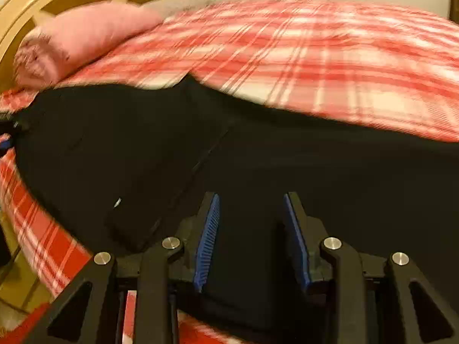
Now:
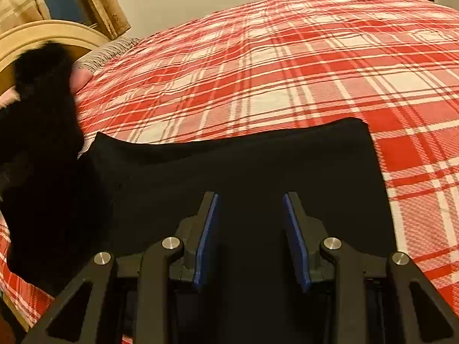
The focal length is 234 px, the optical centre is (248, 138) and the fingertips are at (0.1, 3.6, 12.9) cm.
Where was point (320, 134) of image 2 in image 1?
[437, 149]
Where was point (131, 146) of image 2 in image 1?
[228, 98]
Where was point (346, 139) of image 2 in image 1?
[455, 161]
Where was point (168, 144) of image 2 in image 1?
[277, 109]
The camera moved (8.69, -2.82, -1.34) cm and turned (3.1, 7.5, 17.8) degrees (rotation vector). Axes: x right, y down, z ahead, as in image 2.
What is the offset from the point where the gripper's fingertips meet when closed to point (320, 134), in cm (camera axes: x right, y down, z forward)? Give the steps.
Match in image 1: (437, 149)
Lens distortion: too large to triangulate
Estimated depth ≈ 17.5 cm
Right of the camera = (x − centre x) × depth ÷ focal length = (320 − 248) × 17.5 ÷ 234 = 5.4 cm
Down from the camera = (y − centre y) × depth ÷ focal length = (134 − 138) × 17.5 ÷ 234 = -0.3 cm
From the fingertips = (right, down, depth) − fingertips = (5.4, -0.3, 17.5) − (0.1, 3.6, 12.9) = (5.3, -3.9, 4.6) cm
Between the fingers? no
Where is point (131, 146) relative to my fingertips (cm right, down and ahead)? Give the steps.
Match in image 1: (228, 98)
Lens distortion: too large to triangulate
Estimated depth ≈ 25.8 cm
Right of the camera ≈ -14.2 cm
Down from the camera ≈ 1.0 cm
From the fingertips = (right, down, depth) − fingertips = (-14.2, 1.0, 25.8) − (0.1, 3.6, 12.9) = (-14.3, -2.6, 12.9) cm
Between the fingers? no
